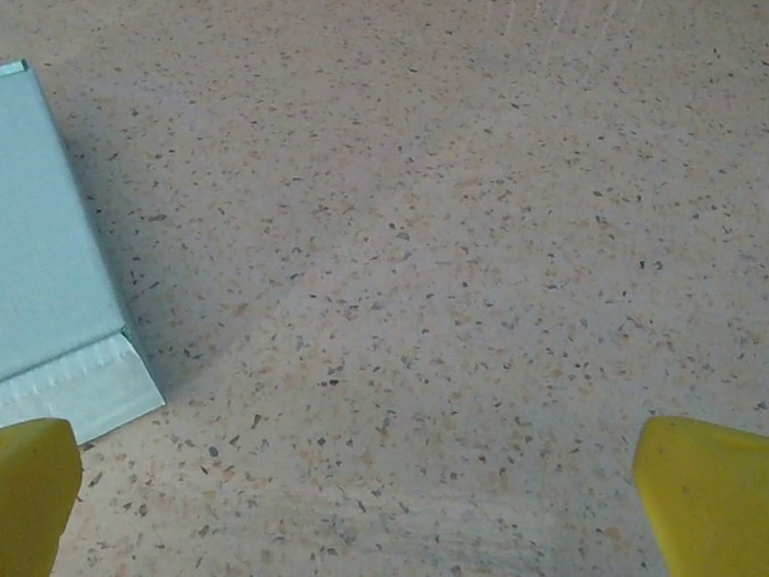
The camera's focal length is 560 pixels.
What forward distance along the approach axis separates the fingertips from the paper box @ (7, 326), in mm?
About 57 millimeters.

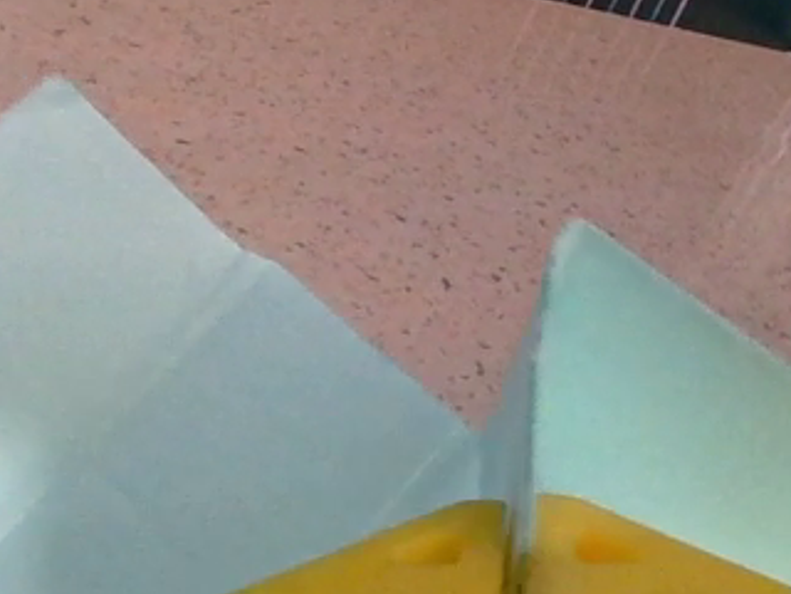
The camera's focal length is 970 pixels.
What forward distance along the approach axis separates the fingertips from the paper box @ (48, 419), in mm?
About 85 millimeters.

